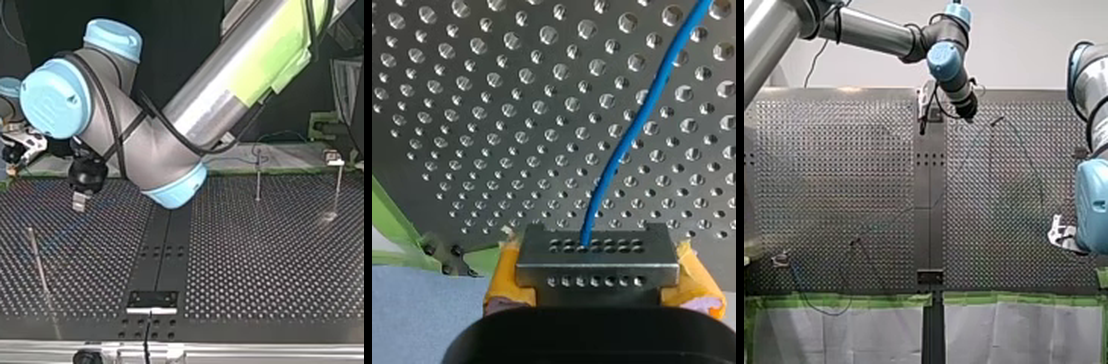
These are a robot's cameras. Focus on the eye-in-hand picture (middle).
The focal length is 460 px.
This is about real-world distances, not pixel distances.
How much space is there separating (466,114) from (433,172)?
0.229ft

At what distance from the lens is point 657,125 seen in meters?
0.247

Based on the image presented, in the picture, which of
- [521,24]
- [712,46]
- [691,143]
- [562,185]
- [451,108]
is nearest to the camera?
[712,46]

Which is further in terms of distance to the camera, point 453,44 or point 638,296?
point 453,44

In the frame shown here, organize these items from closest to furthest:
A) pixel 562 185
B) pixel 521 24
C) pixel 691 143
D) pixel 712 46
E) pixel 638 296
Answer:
pixel 638 296 < pixel 712 46 < pixel 521 24 < pixel 691 143 < pixel 562 185

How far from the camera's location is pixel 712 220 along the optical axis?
0.285 meters

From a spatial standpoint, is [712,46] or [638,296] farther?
[712,46]

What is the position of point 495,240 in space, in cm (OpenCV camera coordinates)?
(-4.7, 4.8, 37.6)

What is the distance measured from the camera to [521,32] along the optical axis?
0.755 ft

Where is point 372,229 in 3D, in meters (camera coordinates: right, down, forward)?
(-0.164, 0.044, 0.429)

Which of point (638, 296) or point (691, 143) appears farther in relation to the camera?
point (691, 143)

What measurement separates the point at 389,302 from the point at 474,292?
4.48 inches

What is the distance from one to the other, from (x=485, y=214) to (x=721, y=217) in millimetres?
174

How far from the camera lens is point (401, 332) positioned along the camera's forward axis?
0.550 meters

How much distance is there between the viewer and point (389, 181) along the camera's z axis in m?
0.358

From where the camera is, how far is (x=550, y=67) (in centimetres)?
23.9

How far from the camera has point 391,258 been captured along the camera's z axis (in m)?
0.472

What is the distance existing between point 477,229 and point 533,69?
0.169m

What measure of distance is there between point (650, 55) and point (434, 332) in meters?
0.440

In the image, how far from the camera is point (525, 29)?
0.228 m

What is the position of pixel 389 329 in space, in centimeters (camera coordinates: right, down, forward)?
(-19.3, 17.4, 55.1)

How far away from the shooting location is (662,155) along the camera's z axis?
262 millimetres

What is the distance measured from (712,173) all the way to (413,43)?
180 millimetres
